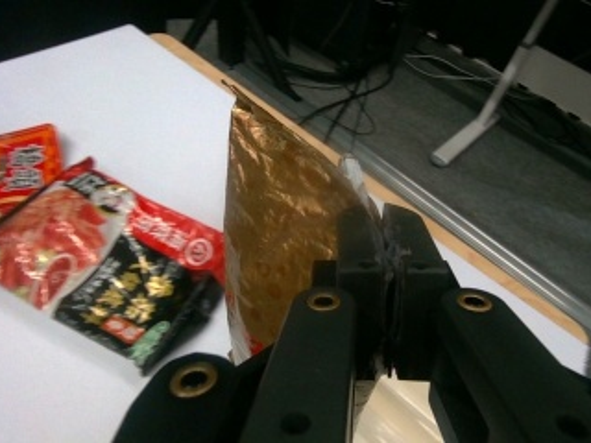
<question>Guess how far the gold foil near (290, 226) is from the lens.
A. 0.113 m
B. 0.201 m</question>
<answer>A</answer>
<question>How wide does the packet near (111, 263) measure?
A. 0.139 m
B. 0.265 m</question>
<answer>A</answer>
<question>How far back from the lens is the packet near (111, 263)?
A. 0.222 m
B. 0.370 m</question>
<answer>B</answer>
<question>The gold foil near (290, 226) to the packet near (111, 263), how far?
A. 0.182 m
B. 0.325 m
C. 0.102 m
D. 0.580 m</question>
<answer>B</answer>
